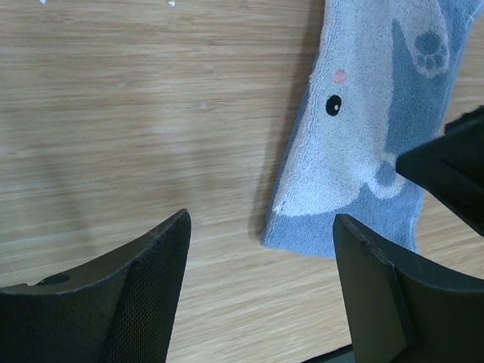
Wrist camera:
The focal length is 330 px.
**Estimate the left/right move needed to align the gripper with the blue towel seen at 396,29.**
93 millimetres right

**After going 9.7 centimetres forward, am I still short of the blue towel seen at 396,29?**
yes

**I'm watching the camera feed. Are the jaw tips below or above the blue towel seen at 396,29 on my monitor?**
below

